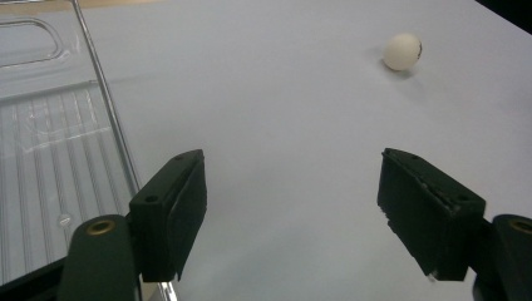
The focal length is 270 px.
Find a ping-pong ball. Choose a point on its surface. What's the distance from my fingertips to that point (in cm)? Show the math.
Where the fingertips would meet: at (289, 168), depth ~ 11.4 cm
Ping-pong ball: at (403, 48), depth ~ 29.0 cm
Ahead = object depth - fingertip depth = 29.0 - 11.4 = 17.6 cm
Right of the fingertips ~ 13.7 cm
Down from the fingertips ~ -11.7 cm
Distance = sqrt(ahead**2 + right**2 + down**2) = sqrt(17.6**2 + 13.7**2 + (-11.7)**2) = 25.2 cm
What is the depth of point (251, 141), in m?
0.230
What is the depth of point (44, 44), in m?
0.252
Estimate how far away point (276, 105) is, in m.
0.257
